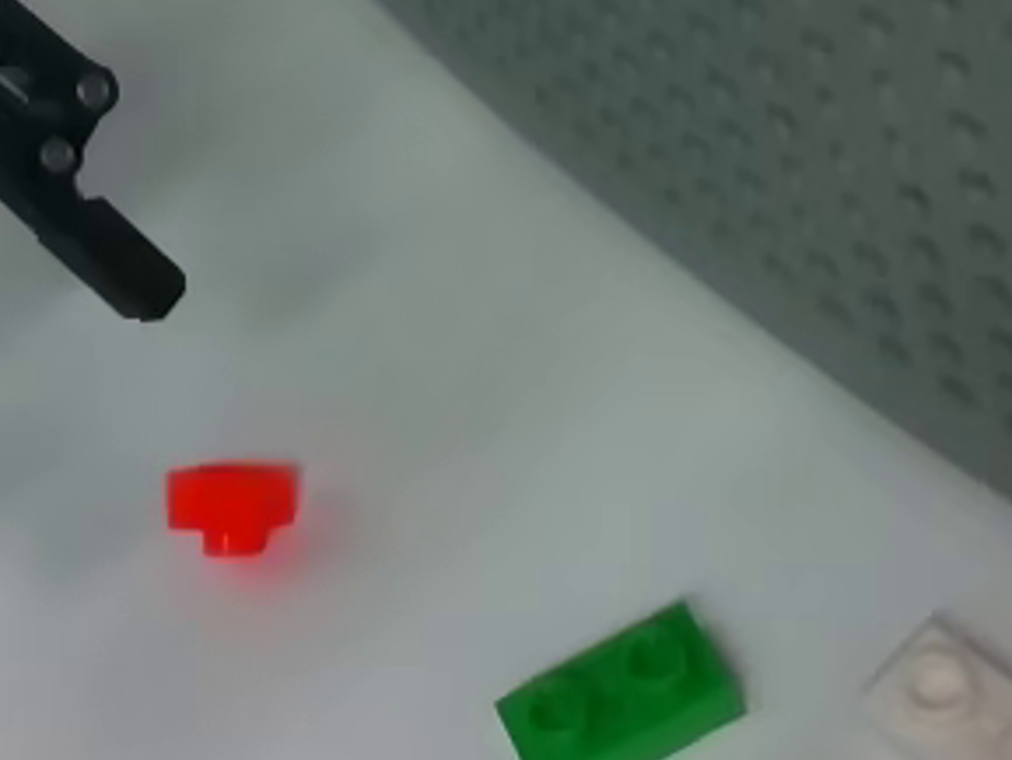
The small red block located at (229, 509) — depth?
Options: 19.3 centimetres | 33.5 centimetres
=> 33.5 centimetres
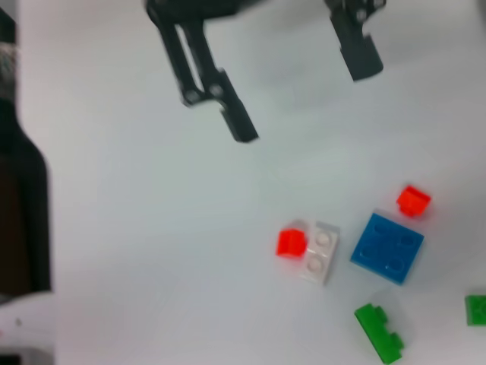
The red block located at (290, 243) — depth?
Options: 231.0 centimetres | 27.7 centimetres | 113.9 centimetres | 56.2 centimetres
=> 27.7 centimetres
